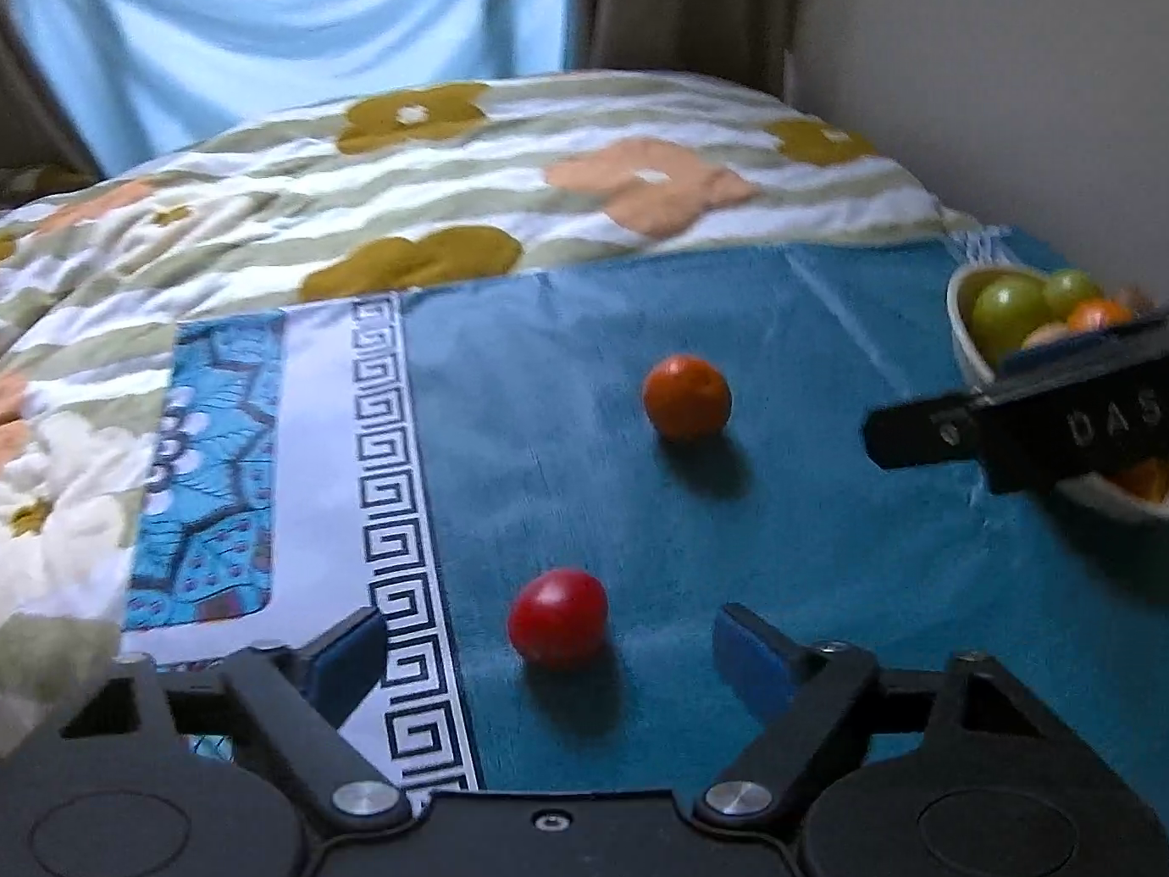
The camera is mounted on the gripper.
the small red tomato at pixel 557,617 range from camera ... 0.188 metres.
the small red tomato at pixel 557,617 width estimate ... 0.031 metres.
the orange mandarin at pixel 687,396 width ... 0.035 metres.
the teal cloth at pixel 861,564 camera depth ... 0.222 metres.
